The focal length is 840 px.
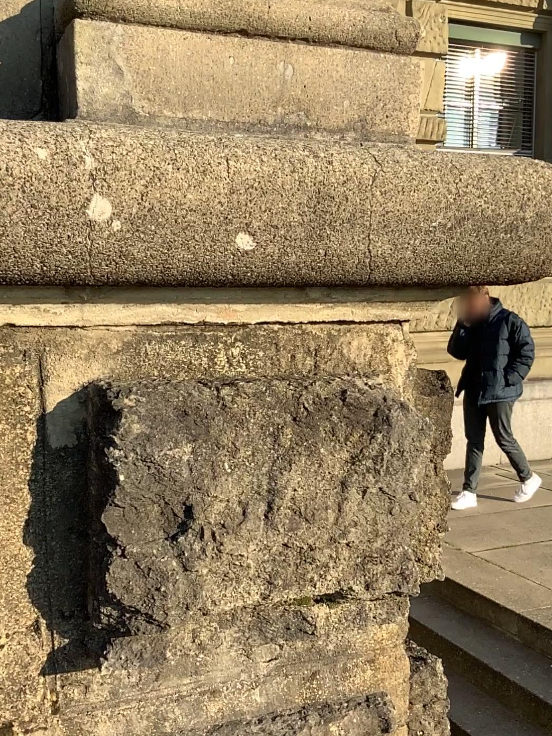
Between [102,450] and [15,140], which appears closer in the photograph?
[15,140]

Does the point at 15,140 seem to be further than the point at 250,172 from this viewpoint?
No

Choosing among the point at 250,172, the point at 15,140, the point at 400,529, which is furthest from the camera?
the point at 400,529

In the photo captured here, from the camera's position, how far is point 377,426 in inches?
37.8

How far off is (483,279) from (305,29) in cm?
36

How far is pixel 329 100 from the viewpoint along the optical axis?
1011 millimetres

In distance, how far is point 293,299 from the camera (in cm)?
102

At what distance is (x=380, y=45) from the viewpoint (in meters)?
1.03

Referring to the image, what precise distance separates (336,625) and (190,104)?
626mm

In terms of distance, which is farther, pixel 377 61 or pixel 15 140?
pixel 377 61

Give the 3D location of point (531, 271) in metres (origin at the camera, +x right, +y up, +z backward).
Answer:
(0.29, 0.11, -0.96)

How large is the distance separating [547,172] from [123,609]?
67cm

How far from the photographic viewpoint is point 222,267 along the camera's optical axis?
841 mm

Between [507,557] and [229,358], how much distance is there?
4.36 m

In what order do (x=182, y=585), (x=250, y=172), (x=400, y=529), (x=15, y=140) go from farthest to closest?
(x=400, y=529) → (x=182, y=585) → (x=250, y=172) → (x=15, y=140)

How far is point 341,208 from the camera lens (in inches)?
33.9

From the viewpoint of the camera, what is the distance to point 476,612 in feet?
14.9

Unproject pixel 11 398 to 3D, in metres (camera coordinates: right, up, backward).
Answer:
(-0.28, -0.03, -0.89)

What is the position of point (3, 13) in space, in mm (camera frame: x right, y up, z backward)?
(-309, 402, -968)

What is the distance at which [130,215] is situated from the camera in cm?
78

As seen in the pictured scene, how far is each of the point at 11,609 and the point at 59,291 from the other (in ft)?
1.15

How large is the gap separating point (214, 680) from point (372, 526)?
27cm

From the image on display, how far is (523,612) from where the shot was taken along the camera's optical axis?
4.28 metres
